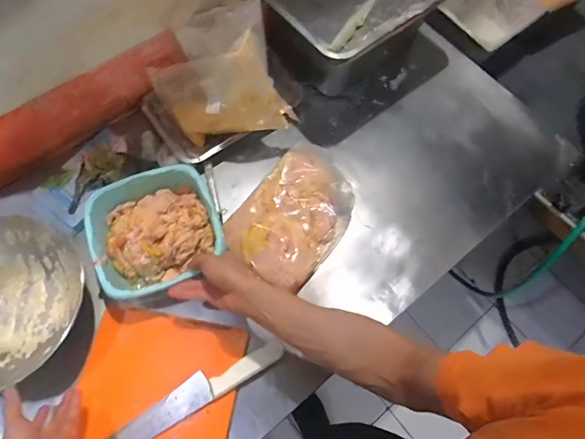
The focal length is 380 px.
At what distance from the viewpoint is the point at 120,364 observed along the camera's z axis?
0.61m

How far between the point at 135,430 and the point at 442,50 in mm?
988

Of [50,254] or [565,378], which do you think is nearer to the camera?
[565,378]

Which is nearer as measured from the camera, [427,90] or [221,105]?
[221,105]

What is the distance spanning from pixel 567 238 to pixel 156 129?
111.4cm

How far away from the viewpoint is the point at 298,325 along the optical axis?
19.97 inches

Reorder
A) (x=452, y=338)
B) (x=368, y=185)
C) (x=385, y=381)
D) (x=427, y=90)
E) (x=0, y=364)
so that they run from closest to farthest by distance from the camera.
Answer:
(x=385, y=381)
(x=0, y=364)
(x=427, y=90)
(x=368, y=185)
(x=452, y=338)

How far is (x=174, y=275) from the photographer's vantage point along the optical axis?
63.9cm

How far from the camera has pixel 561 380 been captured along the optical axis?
294 millimetres

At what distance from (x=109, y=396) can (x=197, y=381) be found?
13.5 cm

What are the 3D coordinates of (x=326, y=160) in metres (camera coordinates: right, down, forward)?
(0.068, -0.116, 0.752)

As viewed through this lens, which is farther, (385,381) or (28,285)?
(28,285)

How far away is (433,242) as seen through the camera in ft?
3.05

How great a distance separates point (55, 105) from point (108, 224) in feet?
0.85

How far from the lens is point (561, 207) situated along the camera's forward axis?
1.00 metres

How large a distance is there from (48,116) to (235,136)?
1.161ft

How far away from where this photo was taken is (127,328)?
24.70 inches

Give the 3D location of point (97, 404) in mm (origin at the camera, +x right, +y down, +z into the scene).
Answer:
(-301, 286, 587)

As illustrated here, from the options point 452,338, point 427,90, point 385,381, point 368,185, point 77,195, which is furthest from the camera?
point 452,338

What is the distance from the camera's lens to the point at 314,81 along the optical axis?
0.83 metres

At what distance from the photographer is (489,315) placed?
1528 millimetres

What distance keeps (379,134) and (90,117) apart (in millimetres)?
624

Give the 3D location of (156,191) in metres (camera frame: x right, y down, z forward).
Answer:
(-0.244, -0.050, 0.676)
